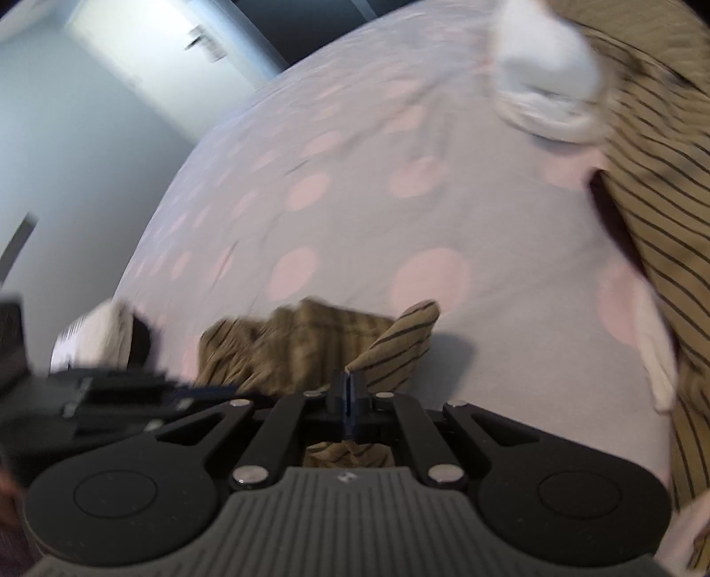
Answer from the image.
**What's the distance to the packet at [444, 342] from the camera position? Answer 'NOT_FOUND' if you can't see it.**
NOT_FOUND

**What depth would a depth sensor at the camera report for the spot at [76, 298]?**
~135.9 cm.

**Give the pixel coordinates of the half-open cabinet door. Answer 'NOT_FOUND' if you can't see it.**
NOT_FOUND

**At which pixel can you see a white door, and how far away, in cm? Answer 'NOT_FOUND' if you can't see it.**
[147, 53], 160.1 cm

**How far from the camera would you say the spot at [268, 439] is?**
~6.8 cm.

